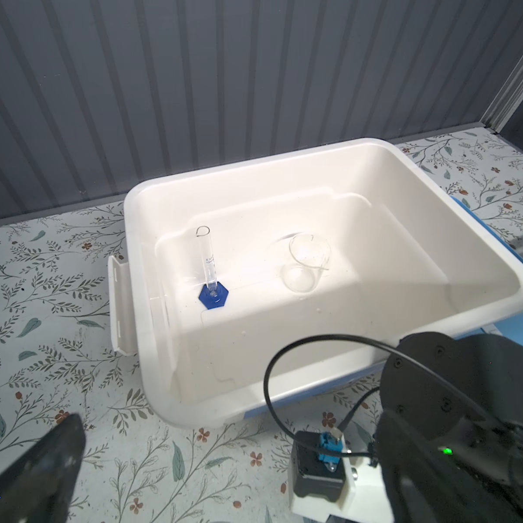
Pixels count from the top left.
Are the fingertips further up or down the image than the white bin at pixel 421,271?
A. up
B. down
B.
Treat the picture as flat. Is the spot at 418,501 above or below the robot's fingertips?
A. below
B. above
A.
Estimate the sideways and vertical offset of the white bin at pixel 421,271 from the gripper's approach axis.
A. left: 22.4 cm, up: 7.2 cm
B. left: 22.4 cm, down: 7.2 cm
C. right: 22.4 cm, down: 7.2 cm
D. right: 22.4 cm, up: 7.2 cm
C.
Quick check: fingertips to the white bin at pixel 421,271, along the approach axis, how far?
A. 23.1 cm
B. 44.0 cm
A.
